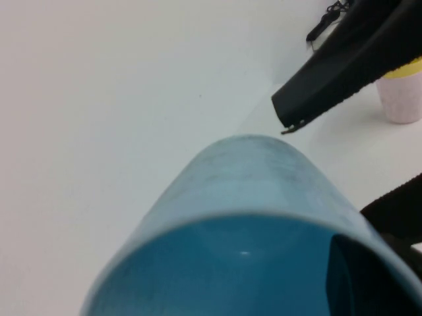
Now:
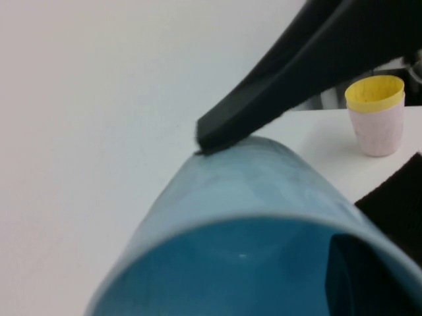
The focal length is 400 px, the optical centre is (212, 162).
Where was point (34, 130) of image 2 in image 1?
[82, 95]
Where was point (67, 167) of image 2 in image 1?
[113, 132]
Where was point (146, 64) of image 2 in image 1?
[185, 31]
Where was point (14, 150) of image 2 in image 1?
[64, 114]
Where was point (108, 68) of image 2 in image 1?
[150, 35]
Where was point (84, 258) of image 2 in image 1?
[128, 220]
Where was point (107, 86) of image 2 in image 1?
[149, 53]
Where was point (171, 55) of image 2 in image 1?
[210, 23]
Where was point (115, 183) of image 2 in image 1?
[157, 149]
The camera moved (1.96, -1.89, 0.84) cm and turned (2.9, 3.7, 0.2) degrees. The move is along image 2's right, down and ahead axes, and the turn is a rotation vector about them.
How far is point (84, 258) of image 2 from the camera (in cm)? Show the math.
In image 1: (128, 220)
Lens distortion: small
Corrected for the turn = (128, 220) rotated by (-2.9, -3.7, -0.2) degrees = (100, 242)
Parallax in x = 100 − 84 = 16 px
Pixels from centre = 100 − 212 = -112 px
Depth = (focal length × move right − pixels from centre × move ahead) ÷ parallax = (400 × 1.96 − (-112) × 0.84) ÷ 16 = (784 − (-94.08)) ÷ 16 = 878.08 ÷ 16 = 54.9 cm
